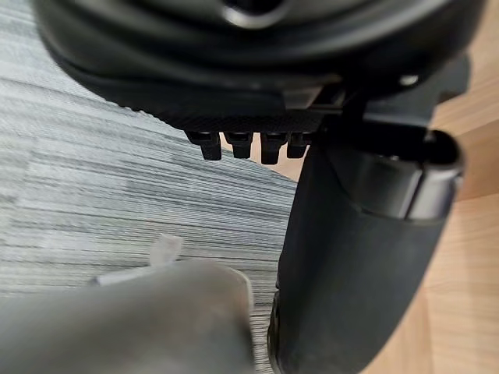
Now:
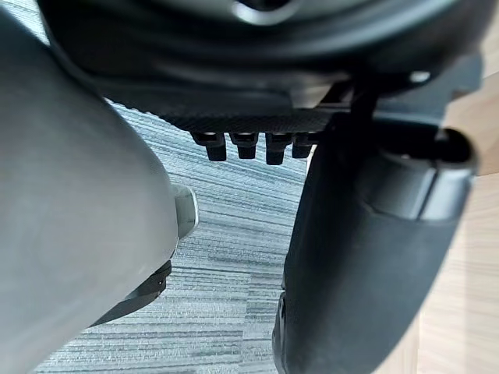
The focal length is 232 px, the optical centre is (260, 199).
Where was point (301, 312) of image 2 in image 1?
on the gripper
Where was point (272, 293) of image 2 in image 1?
hidden
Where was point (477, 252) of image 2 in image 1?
[483, 274]
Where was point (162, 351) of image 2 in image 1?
out of view
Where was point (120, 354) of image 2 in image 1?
out of view
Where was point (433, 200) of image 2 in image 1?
moved
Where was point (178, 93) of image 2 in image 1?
on the gripper
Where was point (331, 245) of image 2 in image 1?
on the gripper
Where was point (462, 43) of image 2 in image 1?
on the gripper
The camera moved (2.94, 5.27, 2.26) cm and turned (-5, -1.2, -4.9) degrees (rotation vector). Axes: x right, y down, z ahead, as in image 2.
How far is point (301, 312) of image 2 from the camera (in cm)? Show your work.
Match in image 1: it moves with the camera, so can't triangulate
Depth ≈ 6.0 cm
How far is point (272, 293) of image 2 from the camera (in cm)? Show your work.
Match in image 1: hidden, so can't triangulate
Depth ≈ 53.6 cm
